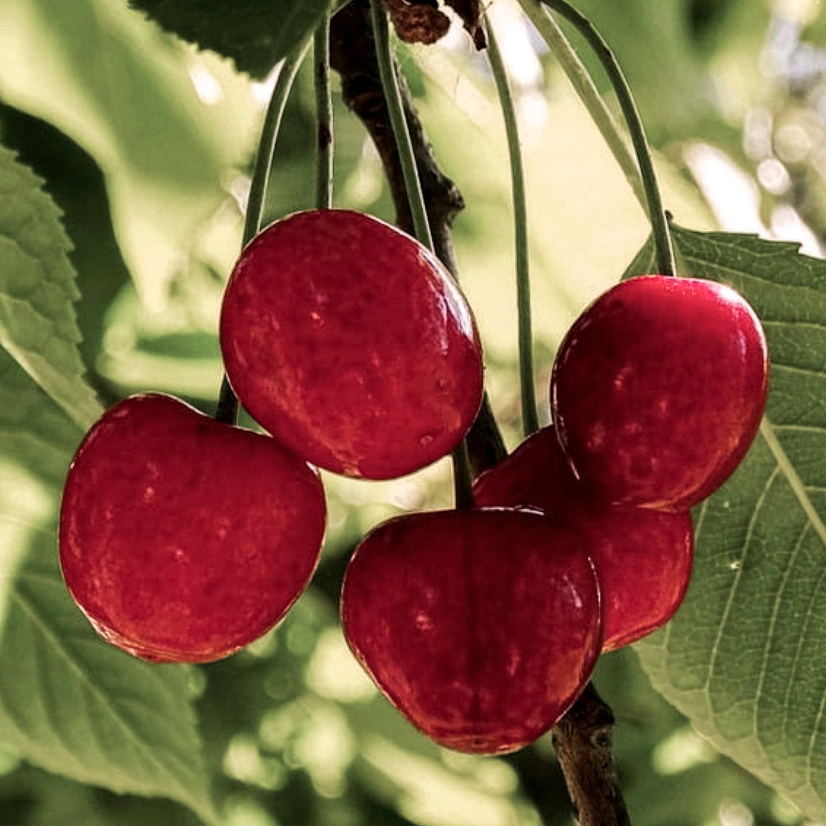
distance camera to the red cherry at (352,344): 0.18 metres
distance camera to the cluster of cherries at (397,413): 0.18 metres
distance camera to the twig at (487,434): 0.21 metres
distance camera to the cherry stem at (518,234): 0.22 metres
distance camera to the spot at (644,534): 0.20 metres
